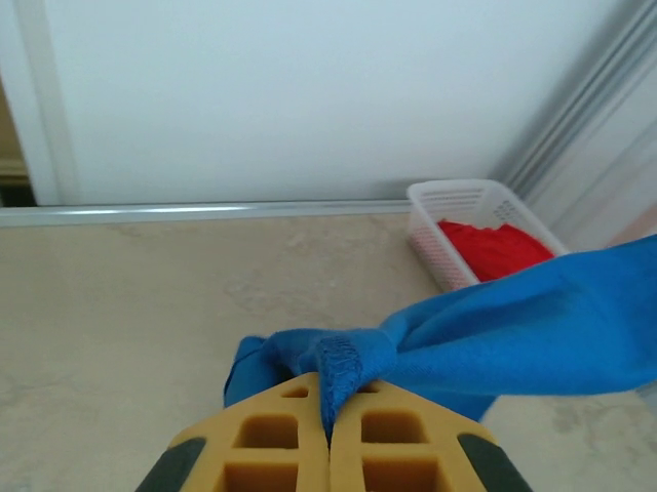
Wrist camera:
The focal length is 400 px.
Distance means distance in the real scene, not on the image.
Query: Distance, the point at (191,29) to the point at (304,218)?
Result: 355 millimeters
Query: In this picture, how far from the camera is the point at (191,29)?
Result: 540 millimeters
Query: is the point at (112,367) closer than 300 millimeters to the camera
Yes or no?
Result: No
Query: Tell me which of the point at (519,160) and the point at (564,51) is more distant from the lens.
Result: The point at (519,160)
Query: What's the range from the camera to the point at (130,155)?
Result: 656 millimeters
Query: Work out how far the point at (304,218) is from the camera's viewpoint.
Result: 751 millimeters
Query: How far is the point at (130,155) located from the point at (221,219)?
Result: 179 millimeters
